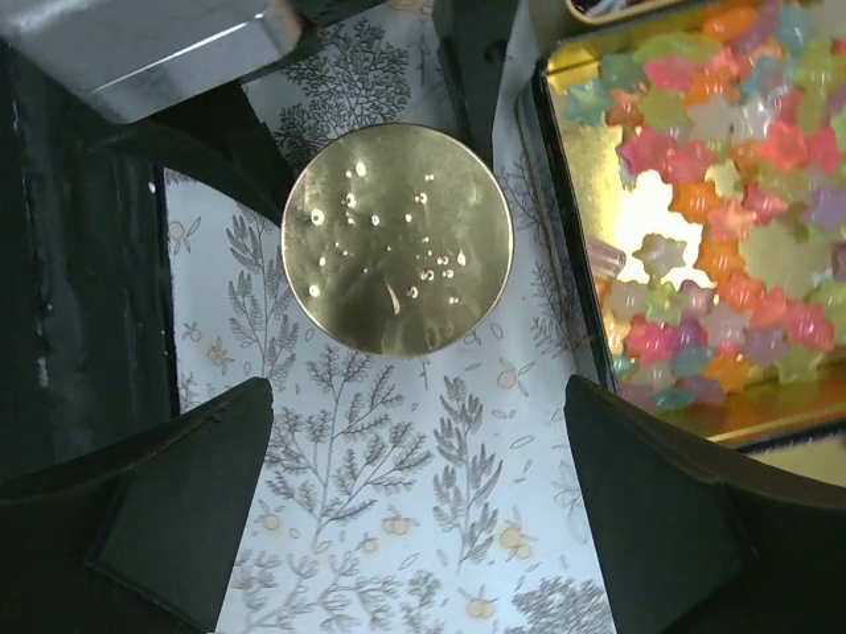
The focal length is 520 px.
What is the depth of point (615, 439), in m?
0.111
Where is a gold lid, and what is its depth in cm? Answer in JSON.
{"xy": [398, 230], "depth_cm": 18.0}
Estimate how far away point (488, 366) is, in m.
0.261
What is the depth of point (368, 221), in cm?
18.0
